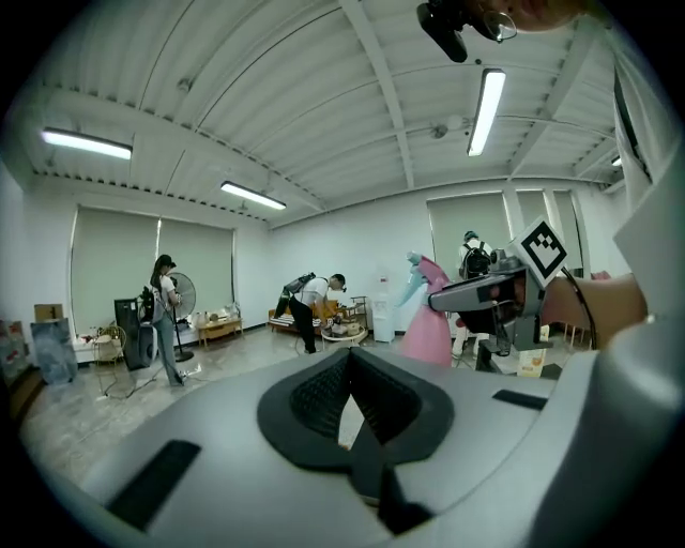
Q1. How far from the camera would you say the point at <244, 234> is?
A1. 363cm

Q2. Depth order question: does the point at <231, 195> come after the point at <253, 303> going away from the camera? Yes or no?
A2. no

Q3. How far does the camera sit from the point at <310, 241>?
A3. 375cm

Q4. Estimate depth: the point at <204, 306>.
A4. 280cm

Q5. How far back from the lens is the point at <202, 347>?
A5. 230cm

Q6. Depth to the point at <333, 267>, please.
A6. 351cm

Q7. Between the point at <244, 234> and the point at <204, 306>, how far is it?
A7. 194cm

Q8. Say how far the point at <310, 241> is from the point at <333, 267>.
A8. 87cm

